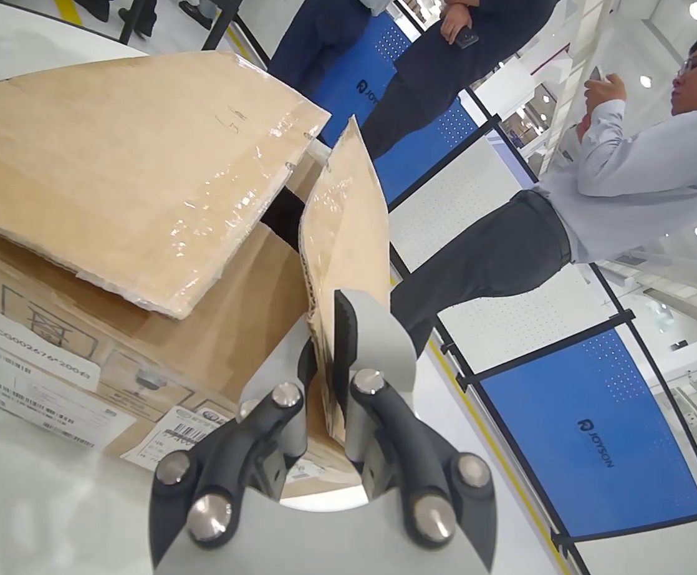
- Camera-to-spot at pixel x=310, y=72 range, in cm? Number only.
= 163
- What's the camera depth reading for the spot at pixel x=346, y=68, in cm? Number only.
= 232
- Which is nearer to the camera, would you say: the spot at pixel x=572, y=476 or the spot at pixel x=262, y=29?
= spot at pixel x=572, y=476
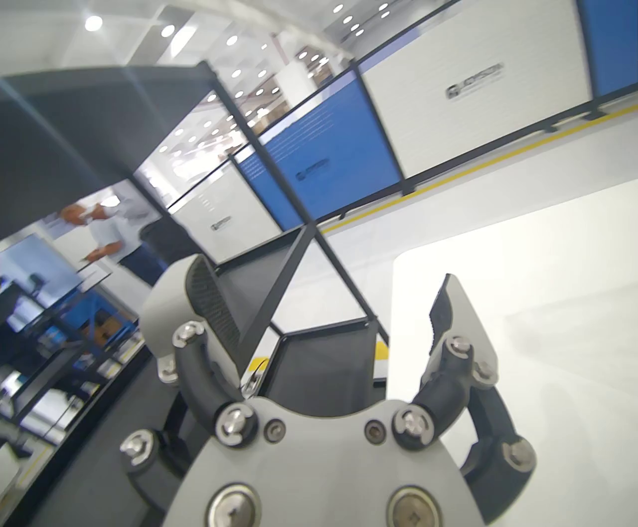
- Camera-to-spot at pixel x=371, y=235 range, in cm? Number only.
= 198
- What's the camera depth reading for the spot at pixel x=73, y=123, in cm? Number only.
= 26
- Which is nearer to the camera, would you say: the spot at pixel x=565, y=228 or the spot at pixel x=344, y=82?
= spot at pixel x=565, y=228
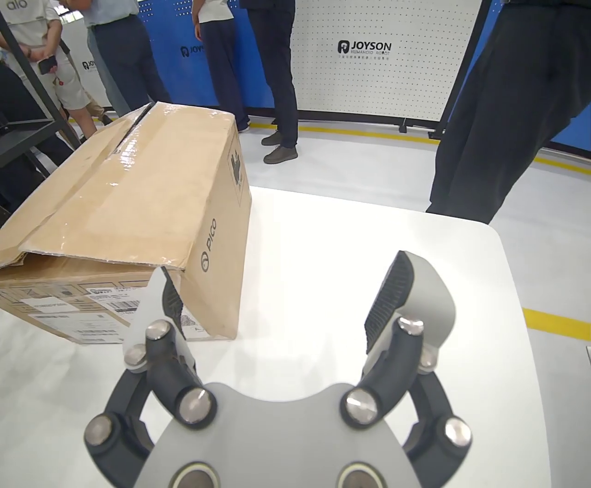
- Camera-to-spot at pixel x=89, y=351 range, in cm? Number only.
= 30
- What's the camera depth reading for the spot at pixel x=277, y=142, in cm? Number only.
= 191
- Which is nearer to the camera, would you say: the spot at pixel x=352, y=82 or the spot at pixel x=278, y=297?
= spot at pixel x=278, y=297
